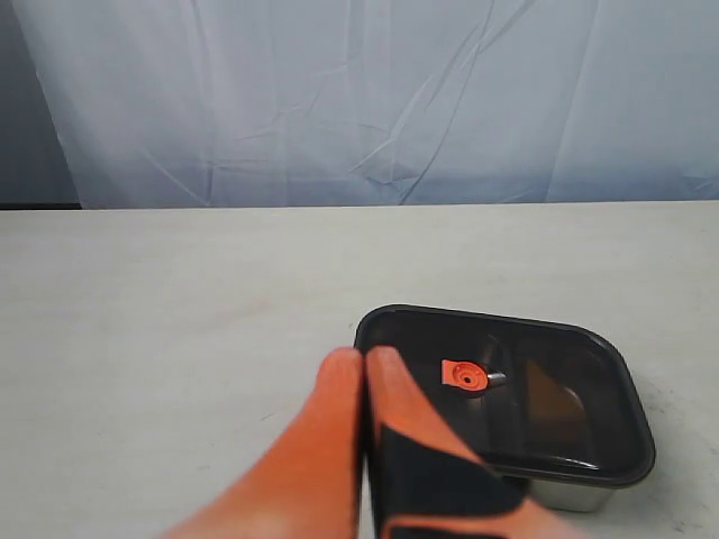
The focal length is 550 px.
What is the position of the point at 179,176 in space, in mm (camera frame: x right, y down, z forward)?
(-253, -96, 787)

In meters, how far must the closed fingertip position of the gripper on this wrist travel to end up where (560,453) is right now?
0.339

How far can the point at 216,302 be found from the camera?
1.940 ft

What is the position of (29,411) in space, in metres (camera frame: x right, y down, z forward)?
(-0.278, 0.142, 0.473)

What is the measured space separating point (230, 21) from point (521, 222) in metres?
0.448

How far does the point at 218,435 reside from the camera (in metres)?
0.463

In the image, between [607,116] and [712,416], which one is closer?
[712,416]

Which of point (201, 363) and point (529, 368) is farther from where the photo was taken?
point (201, 363)

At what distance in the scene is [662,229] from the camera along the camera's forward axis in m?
0.747

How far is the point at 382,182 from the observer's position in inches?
31.76

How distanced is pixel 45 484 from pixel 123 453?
0.184 feet

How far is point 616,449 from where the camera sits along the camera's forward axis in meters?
0.422

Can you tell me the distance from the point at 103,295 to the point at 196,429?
20.9cm

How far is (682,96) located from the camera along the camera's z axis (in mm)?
768

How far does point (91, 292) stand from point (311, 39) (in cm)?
38.8

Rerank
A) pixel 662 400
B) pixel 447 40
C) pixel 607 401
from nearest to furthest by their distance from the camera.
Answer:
pixel 607 401 < pixel 662 400 < pixel 447 40

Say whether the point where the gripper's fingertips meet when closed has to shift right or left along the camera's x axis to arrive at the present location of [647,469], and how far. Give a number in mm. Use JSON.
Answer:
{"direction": "right", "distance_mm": 199}

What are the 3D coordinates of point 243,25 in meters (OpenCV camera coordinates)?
(-0.137, -0.263, 0.666)

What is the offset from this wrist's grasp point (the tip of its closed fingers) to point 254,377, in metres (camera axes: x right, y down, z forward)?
(-0.097, 0.092, 0.392)

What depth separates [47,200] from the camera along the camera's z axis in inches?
31.40

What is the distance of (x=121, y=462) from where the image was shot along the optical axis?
43.9 centimetres

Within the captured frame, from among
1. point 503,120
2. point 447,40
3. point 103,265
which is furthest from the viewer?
point 503,120

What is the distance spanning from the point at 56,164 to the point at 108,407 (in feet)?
1.405

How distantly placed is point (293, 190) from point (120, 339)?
34.3 centimetres

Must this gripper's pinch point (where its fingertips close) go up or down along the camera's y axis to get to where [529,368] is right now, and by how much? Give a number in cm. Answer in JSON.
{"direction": "down", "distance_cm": 7.4}

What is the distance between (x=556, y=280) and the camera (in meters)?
0.651
